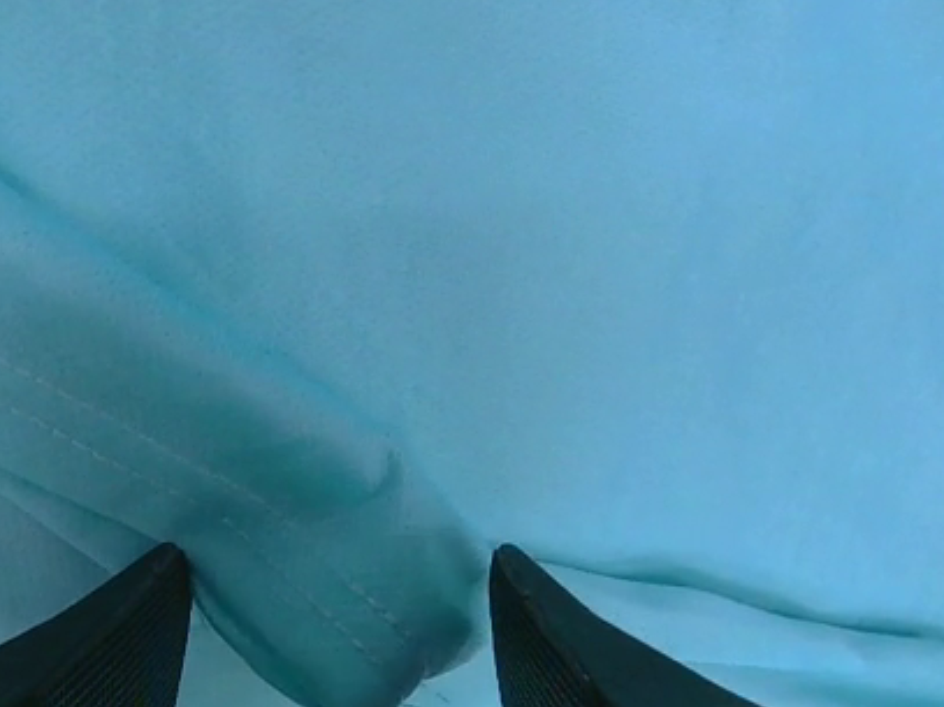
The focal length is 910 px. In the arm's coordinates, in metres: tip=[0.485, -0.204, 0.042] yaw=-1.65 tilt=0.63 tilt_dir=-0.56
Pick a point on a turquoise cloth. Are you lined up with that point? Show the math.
Turquoise cloth: pixel (337, 239)
Where the gripper would land if it went straight down: (320, 543)
Offset right in the picture ≈ 0.006 m
Offset up in the picture ≈ 0.051 m
Picture right, in the arm's axes = (cos(yaw), sin(yaw)) = (cos(-1.65), sin(-1.65)) = (-0.079, -0.997)
Picture up, in the arm's axes = (-sin(yaw), cos(yaw)) = (0.997, -0.079)
Move = offset right * picture right + offset up * picture up = 0.006 * (-0.079, -0.997) + 0.051 * (0.997, -0.079) = (0.050, -0.010) m
Goal = tip + move = (0.485, -0.204) + (0.050, -0.010) = (0.535, -0.214) m
Length of the move = sqrt(0.050^2 + (-0.010)^2) = 0.051 m
Lined up (within 0.02 m)? 0.051 >= 0.02, so no
